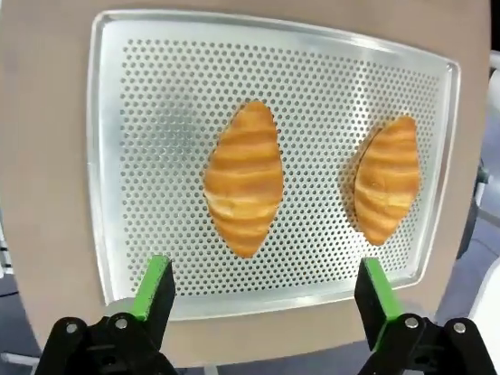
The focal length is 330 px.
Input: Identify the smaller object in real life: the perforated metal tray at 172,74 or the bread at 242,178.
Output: bread
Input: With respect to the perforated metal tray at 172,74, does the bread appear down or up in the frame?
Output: down
